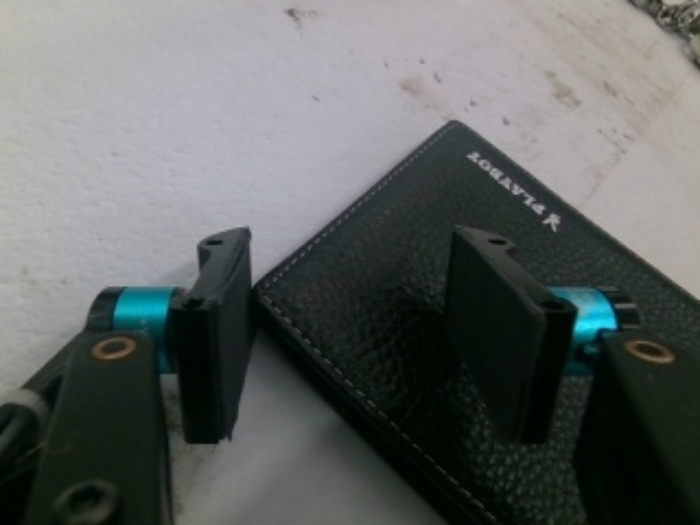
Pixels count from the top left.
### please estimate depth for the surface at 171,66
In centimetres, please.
14.0 cm

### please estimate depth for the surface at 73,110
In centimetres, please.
12.0 cm

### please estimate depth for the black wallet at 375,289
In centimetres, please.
11.0 cm

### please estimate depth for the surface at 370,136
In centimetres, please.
15.4 cm

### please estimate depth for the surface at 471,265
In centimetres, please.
9.4 cm

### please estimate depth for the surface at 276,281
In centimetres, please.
10.9 cm

